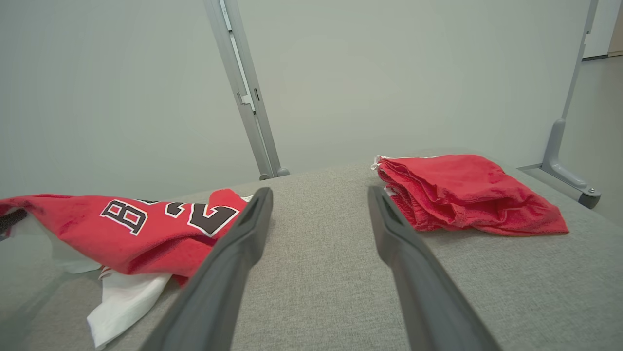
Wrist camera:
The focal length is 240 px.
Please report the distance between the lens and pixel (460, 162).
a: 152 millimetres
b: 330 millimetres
b
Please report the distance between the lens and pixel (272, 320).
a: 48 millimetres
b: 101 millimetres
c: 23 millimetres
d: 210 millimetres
d
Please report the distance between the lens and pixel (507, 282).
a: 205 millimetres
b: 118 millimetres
a
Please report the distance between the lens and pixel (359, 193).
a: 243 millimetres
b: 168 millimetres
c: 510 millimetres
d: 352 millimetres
d
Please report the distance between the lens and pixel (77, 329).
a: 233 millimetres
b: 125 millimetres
a
